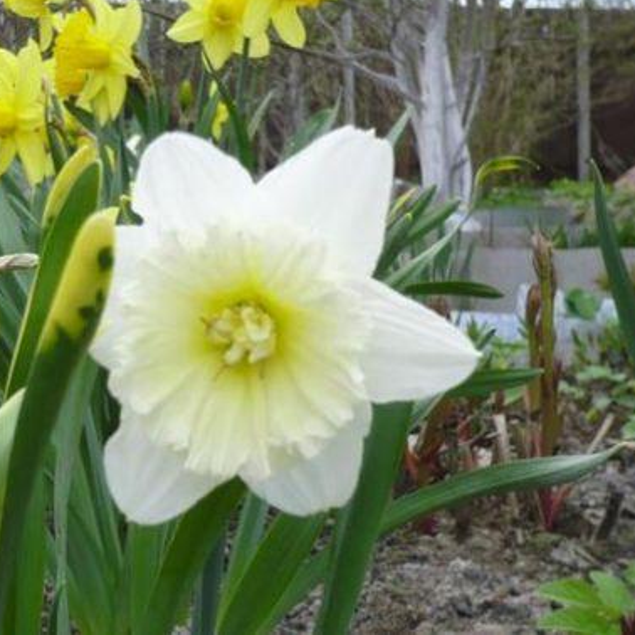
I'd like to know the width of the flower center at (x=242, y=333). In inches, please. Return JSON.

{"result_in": 0.7}

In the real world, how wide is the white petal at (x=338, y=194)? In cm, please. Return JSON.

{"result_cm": 3.3}

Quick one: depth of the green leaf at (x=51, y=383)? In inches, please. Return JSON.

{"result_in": 16.5}

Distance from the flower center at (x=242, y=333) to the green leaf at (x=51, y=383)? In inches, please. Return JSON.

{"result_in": 2.0}

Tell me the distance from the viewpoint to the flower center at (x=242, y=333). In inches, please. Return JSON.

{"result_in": 17.5}

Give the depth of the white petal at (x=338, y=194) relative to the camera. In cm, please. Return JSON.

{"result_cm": 46.8}

